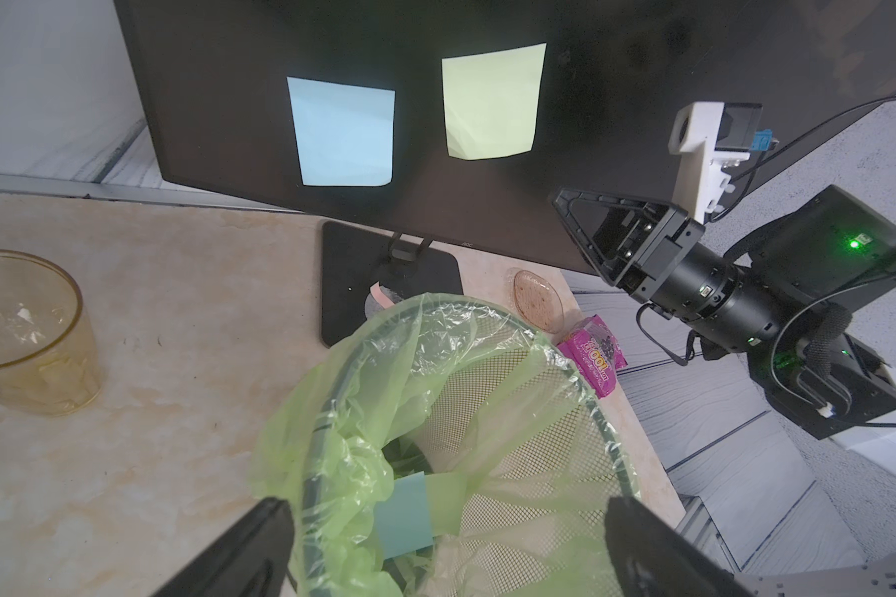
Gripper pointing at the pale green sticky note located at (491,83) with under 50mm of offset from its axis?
No.
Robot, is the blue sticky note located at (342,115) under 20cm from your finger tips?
No.
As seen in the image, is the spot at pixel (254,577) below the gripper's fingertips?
Yes.
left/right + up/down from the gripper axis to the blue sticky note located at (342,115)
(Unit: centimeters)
Left: 7.0cm, up: 9.7cm.
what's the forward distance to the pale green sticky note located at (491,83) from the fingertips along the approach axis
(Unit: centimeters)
23.0cm.
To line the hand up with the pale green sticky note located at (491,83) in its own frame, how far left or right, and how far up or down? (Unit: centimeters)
Right: 4.3cm, up: 11.6cm.
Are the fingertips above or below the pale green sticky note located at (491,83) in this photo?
Below.
